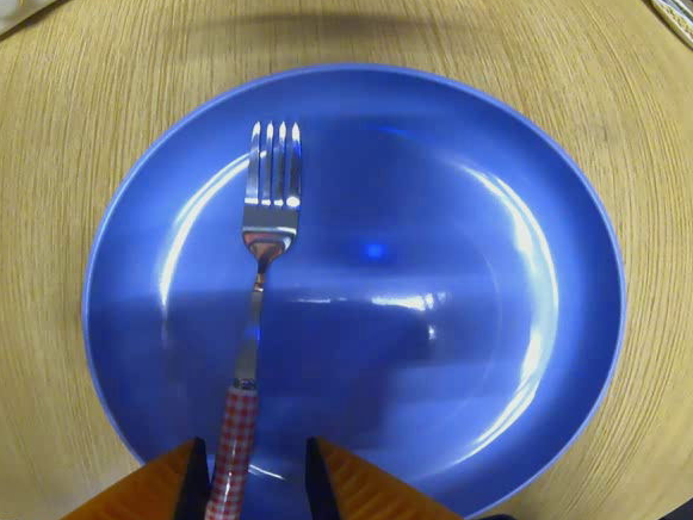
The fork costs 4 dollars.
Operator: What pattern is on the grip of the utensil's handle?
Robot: Red and white checks.
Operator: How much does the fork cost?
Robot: 4 dollars.
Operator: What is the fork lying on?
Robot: The blue plate.
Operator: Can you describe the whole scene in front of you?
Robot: A large, shiny blue plate sits on a light wood-grain surface, with a metal fork lying on its left side. My orange and black gripper fingers are at the bottom of the view, around the end of the fork's handle. Parts of other pale objects just show at the top corners.
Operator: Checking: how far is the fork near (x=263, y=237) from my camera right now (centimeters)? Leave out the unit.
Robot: 14.7
